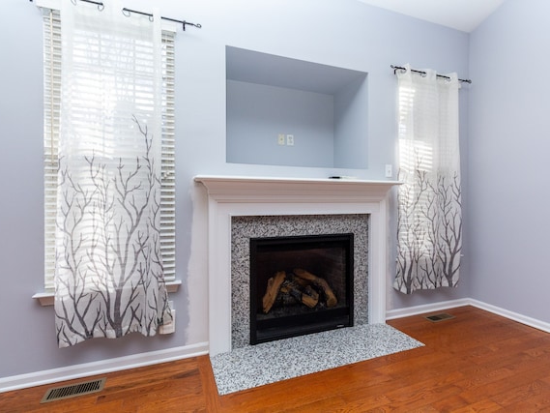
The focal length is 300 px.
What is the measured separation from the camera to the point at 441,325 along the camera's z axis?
2.50 m

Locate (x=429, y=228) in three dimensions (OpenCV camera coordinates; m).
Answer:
(1.40, 0.20, 2.67)

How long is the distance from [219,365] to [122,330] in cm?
64

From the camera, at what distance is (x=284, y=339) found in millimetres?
2268

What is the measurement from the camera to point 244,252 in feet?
7.21

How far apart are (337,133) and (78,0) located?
219 centimetres

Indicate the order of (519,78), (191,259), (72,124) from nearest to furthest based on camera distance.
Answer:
(72,124), (191,259), (519,78)

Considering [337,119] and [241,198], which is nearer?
[241,198]

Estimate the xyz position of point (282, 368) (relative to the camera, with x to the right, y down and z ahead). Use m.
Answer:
(0.05, 1.00, 1.87)

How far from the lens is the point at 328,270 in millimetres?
2614

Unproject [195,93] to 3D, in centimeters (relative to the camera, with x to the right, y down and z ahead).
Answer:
(-53, -76, 207)

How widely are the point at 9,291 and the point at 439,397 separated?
8.00ft

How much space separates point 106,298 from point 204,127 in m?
1.23

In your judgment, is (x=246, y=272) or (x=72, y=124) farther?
(x=246, y=272)

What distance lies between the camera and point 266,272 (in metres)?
2.41

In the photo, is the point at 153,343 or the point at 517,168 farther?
the point at 517,168

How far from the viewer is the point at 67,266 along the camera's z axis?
5.82 feet

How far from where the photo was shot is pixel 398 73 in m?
2.58

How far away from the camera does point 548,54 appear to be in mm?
2311

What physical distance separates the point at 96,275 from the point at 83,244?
7.7 inches

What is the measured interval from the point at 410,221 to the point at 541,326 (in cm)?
131

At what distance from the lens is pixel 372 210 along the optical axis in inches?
98.7

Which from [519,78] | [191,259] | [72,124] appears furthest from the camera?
[519,78]
